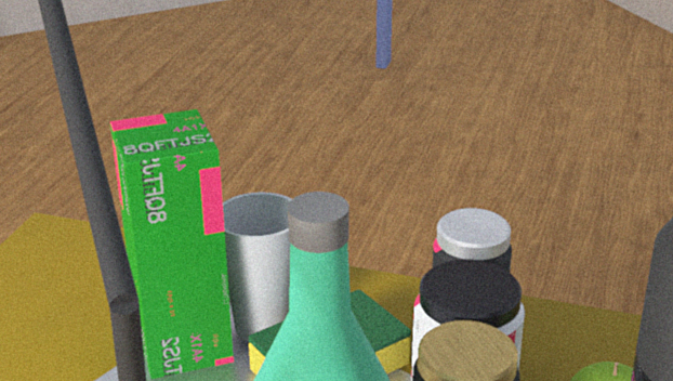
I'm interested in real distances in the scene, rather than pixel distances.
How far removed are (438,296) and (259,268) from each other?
169mm

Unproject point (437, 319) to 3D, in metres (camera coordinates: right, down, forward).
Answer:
(0.071, 0.091, 0.760)

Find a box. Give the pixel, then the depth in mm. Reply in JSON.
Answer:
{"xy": [175, 239], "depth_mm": 820}

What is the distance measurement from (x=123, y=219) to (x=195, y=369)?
137 millimetres

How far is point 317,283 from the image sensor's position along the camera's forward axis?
0.530 m

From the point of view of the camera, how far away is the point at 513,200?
2926mm

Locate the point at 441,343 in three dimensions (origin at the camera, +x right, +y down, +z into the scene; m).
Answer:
(0.068, 0.099, 0.696)

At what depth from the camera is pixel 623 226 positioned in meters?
2.807

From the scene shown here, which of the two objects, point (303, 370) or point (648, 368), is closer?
point (303, 370)

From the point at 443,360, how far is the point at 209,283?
24.0 centimetres

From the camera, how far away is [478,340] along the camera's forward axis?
2.293ft

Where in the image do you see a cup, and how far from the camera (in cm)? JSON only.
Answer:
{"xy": [258, 260], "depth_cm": 86.3}

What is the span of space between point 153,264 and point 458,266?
0.760ft

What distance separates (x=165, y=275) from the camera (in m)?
0.832

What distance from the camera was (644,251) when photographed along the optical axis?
2705 mm

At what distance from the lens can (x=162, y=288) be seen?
83.8 centimetres

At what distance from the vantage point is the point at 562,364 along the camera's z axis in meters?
0.893
